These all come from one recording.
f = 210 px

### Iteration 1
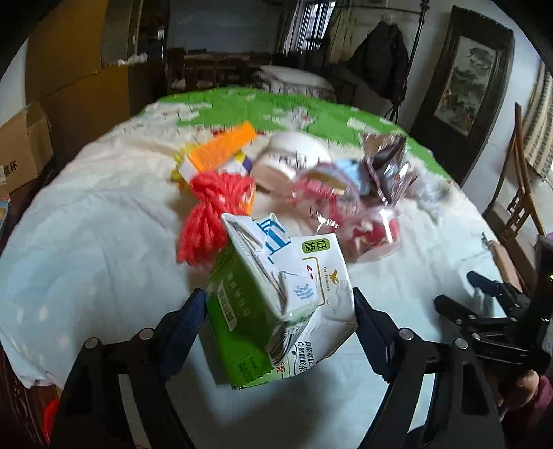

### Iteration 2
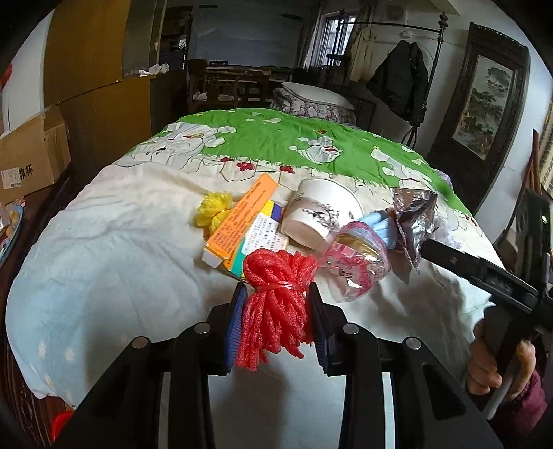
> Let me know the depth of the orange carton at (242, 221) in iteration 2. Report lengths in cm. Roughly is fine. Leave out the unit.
17
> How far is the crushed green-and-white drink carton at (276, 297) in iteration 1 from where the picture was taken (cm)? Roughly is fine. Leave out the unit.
8
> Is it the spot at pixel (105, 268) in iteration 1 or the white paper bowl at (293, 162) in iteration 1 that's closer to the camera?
spot at pixel (105, 268) in iteration 1
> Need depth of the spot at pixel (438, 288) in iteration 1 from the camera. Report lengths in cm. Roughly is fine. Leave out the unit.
17
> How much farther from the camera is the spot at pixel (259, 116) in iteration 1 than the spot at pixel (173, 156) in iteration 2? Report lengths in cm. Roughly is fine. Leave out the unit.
8
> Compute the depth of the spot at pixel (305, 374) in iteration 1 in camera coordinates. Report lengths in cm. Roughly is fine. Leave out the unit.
11
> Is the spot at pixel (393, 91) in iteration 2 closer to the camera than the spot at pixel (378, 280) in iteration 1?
nope
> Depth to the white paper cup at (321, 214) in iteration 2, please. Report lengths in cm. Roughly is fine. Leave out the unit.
20
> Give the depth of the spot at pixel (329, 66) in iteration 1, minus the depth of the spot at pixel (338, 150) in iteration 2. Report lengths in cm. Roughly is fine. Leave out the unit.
140
